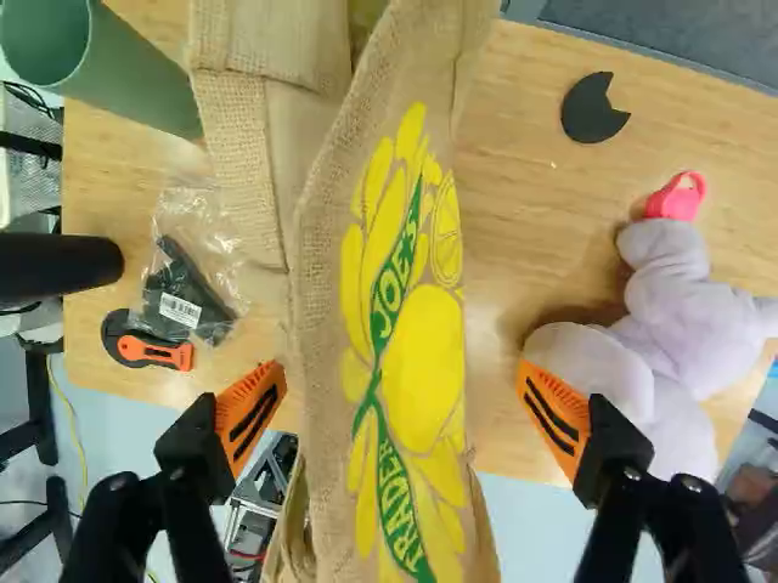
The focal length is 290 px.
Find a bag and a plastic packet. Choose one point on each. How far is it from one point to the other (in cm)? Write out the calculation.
Bag: pixel (384, 482), depth ~ 20.3 cm
Plastic packet: pixel (192, 294), depth ~ 39.7 cm
Difference in the image plane ~ 30.6 cm
Depth difference = 39.7 - 20.3 = 19.4 cm
Straight-line distance = sqrt(difference in the image plane**2 + depth difference**2) = sqrt(30.6**2 + 19.4**2) = 36.2 cm
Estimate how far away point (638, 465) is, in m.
0.107
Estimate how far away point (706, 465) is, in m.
0.254
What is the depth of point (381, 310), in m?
0.190
